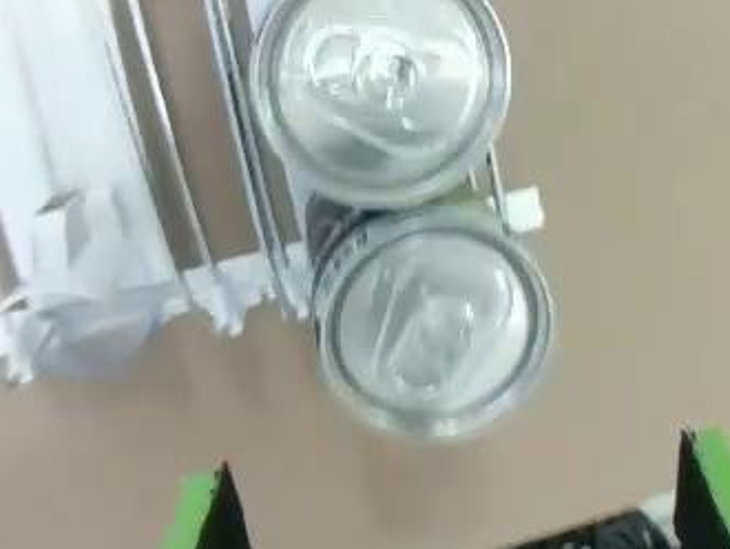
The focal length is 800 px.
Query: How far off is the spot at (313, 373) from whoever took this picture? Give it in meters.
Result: 0.340 meters or so.
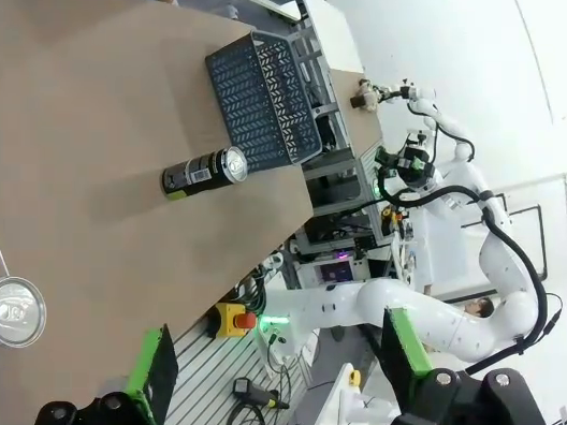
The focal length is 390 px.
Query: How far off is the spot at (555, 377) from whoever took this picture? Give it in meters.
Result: 2.678 meters or so.
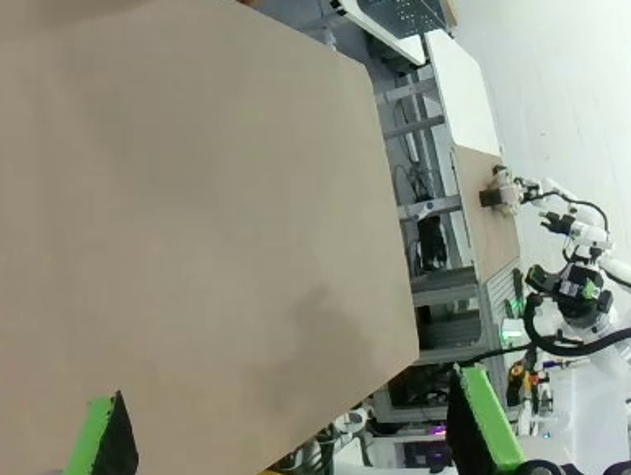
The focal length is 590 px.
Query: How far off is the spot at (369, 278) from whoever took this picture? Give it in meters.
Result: 0.991 meters or so.
